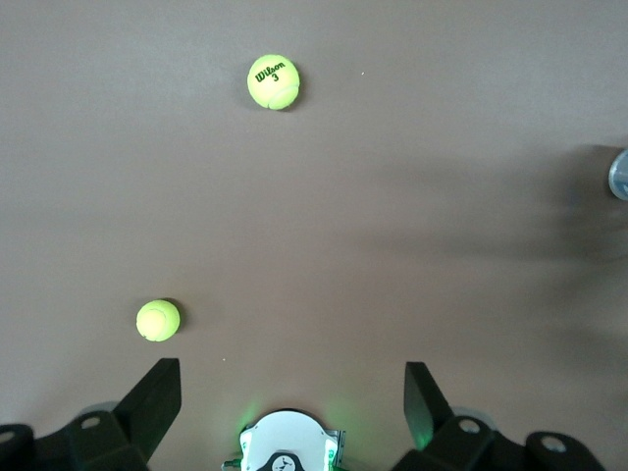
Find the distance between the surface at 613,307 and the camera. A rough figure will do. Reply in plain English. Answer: 64 centimeters from the camera.
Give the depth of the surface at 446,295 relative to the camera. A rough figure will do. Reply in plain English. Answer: Approximately 64 centimeters.
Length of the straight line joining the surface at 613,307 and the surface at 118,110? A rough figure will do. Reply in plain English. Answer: I get 86 centimeters.
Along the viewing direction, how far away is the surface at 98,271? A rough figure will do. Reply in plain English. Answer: Depth: 65 centimeters.
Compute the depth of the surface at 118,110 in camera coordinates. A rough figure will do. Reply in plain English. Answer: The depth is 57 centimeters.
